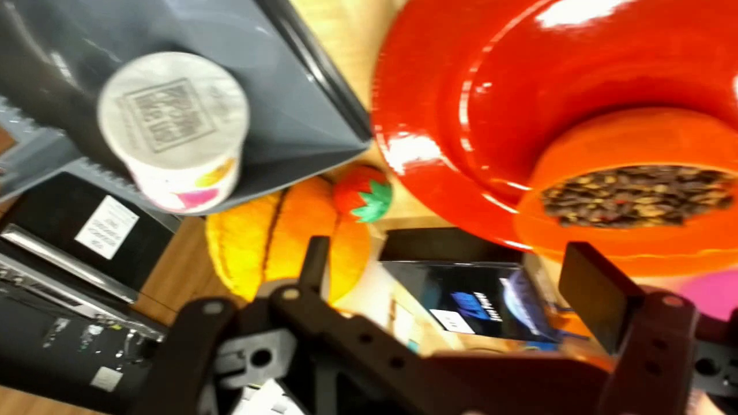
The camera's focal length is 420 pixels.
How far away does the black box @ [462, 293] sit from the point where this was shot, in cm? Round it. Roughly 40 cm.
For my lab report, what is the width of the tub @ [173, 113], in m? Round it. Roughly 0.08 m.
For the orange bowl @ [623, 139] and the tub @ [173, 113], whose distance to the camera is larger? The tub.
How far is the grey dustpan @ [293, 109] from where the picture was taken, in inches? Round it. Roughly 11 in.
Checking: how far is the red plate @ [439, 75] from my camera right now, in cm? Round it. Roughly 22 cm.
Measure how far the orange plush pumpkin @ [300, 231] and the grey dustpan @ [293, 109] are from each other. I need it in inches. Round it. Roughly 3 in.
